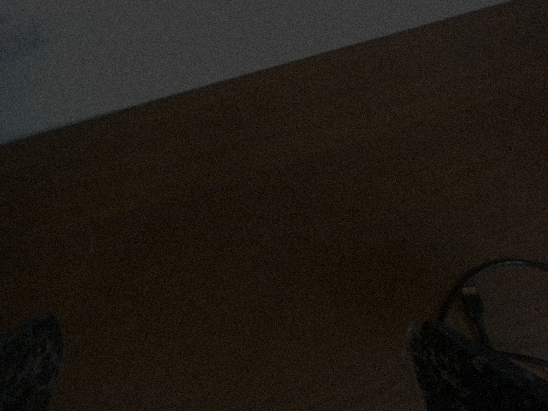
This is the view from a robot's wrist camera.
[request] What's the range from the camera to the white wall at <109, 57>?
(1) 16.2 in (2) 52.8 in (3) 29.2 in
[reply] 1
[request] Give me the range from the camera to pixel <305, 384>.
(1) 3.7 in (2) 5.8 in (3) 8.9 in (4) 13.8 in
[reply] 4
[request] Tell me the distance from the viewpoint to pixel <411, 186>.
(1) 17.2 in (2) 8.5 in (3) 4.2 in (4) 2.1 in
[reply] 1
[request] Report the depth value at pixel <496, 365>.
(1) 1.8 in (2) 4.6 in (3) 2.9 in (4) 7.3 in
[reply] 3
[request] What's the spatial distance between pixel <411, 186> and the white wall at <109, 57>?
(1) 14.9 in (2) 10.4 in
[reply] 1
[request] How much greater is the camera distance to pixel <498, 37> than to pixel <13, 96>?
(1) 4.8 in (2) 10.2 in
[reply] 1
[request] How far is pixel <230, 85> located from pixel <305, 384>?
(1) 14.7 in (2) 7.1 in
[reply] 1
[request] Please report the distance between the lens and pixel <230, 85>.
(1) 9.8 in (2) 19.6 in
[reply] 2
